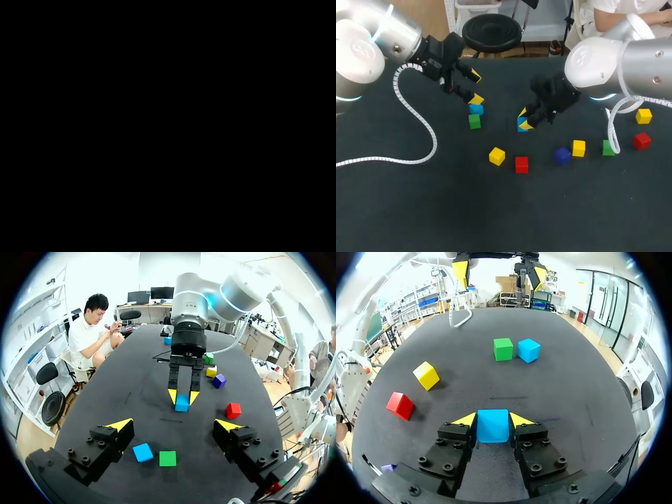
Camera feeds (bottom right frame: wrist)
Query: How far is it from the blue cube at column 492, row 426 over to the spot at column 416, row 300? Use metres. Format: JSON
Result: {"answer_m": 5.26}
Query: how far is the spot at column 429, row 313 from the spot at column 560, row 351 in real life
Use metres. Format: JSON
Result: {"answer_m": 4.92}
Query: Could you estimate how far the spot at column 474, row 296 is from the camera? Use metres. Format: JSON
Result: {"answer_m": 2.82}
